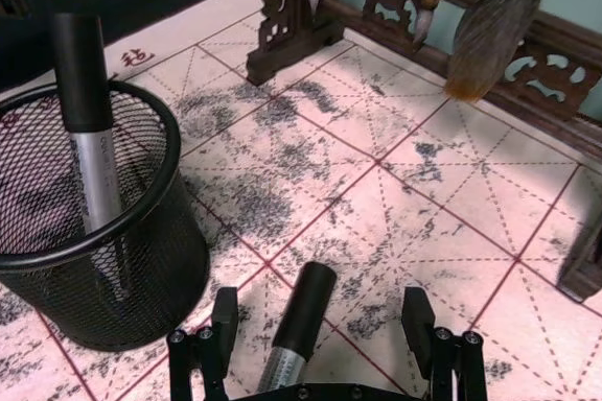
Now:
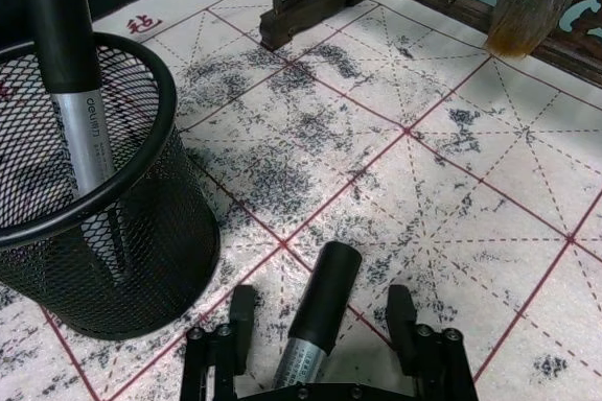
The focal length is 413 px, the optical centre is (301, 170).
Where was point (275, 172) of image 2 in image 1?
[260, 199]
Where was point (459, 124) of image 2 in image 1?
[424, 156]
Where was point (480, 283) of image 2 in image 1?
[439, 298]
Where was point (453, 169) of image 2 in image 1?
[417, 197]
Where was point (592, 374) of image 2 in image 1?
[532, 375]
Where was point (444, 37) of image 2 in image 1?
[412, 76]
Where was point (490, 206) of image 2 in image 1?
[450, 230]
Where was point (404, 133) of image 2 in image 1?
[376, 164]
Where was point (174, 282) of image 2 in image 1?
[170, 298]
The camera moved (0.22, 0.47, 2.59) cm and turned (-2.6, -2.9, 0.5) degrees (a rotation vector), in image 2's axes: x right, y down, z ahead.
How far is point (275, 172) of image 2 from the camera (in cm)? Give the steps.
In image 1: (260, 199)
Lens distortion: small
Without the rotation = (260, 199) rotated by (2.6, 2.9, -0.5) degrees = (281, 180)
Disparity in y = 180 − 172 = 8 px, too small to triangulate
Estimated depth ≈ 22.5 cm
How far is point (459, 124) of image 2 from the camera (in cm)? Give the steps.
In image 1: (424, 156)
Lens distortion: small
Without the rotation = (424, 156) rotated by (2.6, 2.9, -0.5) degrees = (447, 136)
Disparity in x = 447 − 459 = -12 px
Pixels from centre = 447 − 301 = 146 px
Depth = (focal length × move right − pixels from centre × move ahead) / disparity = (413 × 0.22 − 146 × 2.59) / (-12) = (90.86 − 378.14) / (-12) = -287.28 / (-12) = 23.9 cm
